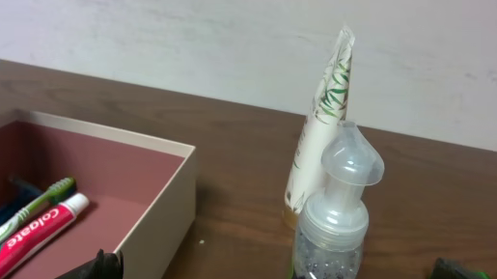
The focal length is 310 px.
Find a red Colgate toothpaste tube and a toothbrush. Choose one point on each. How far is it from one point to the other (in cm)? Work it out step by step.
Red Colgate toothpaste tube: pixel (13, 251), depth ≈ 25.3 cm
Toothbrush: pixel (61, 190), depth ≈ 31.0 cm
Difference across the image ≈ 4.5 cm
Depth difference = 31.0 - 25.3 = 5.7 cm
Distance = sqrt(difference across the image^2 + depth difference^2) = sqrt(4.5^2 + 5.7^2) = 7.3 cm
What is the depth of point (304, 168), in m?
0.303
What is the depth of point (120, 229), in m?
0.308
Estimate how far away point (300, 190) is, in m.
0.315
